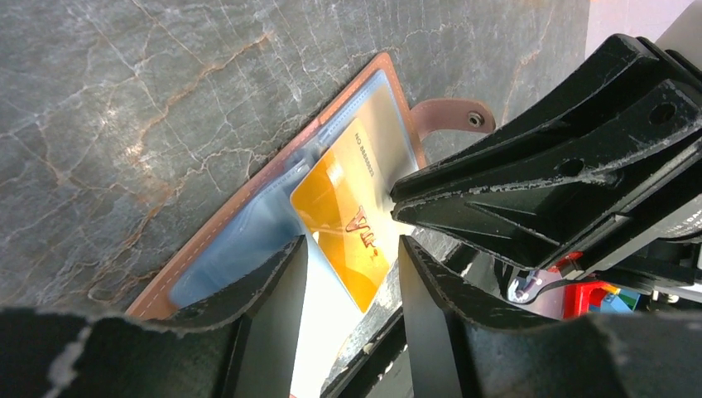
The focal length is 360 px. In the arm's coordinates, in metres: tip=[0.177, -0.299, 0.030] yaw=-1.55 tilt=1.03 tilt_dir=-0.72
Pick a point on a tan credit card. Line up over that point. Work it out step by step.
Tan credit card: at (339, 199)
Spot straight below the gripper: (325, 237)
Gap right in the picture ≈ 0.008 m
Gap up in the picture ≈ 0.016 m
Picture right, in the arm's axes = (cos(yaw), sin(yaw)) = (cos(-1.55), sin(-1.55)) = (0.021, -1.000)
Picture up, in the arm's axes = (-sin(yaw), cos(yaw)) = (1.000, 0.021)
Move = gap right · picture right + gap up · picture up = 0.008 · (0.021, -1.000) + 0.016 · (1.000, 0.021) = (0.016, -0.008) m
New position = tip + move = (0.177, -0.299) + (0.016, -0.008) = (0.193, -0.307) m
Length of the move = √(0.016² + (-0.008)²) = 0.018 m
Lined up already (within 0.02 m)? 0.018 < 0.02, so yes
